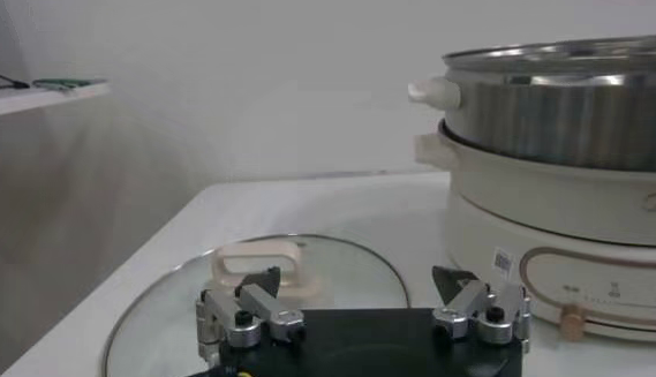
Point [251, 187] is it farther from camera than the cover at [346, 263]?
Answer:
yes
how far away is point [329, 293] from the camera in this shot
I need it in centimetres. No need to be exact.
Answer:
approx. 40 centimetres
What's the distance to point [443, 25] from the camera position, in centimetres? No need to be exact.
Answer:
approx. 62 centimetres
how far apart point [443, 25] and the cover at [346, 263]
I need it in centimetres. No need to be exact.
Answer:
approx. 43 centimetres
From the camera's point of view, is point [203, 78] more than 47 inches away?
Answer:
no
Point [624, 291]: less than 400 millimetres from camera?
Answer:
yes
